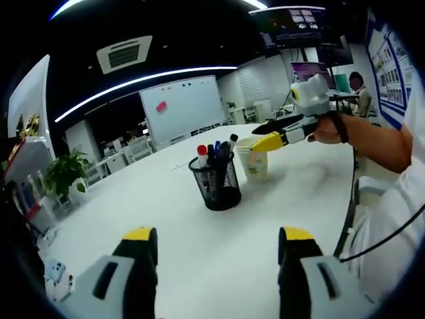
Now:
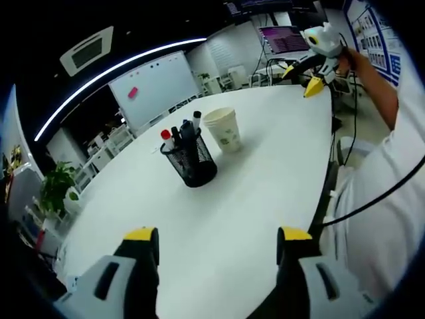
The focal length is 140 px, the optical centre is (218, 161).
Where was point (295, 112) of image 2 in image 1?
[320, 150]
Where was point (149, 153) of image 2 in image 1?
[169, 168]
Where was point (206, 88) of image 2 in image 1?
[231, 117]
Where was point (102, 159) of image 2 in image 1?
[116, 163]
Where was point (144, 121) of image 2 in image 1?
[166, 138]
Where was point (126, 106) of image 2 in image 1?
[152, 118]
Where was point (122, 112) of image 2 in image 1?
[147, 123]
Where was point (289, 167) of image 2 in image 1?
[313, 202]
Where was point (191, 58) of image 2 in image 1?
[221, 85]
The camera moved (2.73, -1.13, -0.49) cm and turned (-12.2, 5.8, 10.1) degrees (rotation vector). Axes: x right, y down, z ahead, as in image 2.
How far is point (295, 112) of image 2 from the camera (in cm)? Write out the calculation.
Match in image 1: (320, 150)
Lens distortion: too large to triangulate
Depth by eye ≈ 37.6 cm
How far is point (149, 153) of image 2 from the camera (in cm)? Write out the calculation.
Match in image 1: (169, 168)
Lens distortion: too large to triangulate
Depth by eye ≈ 57.9 cm
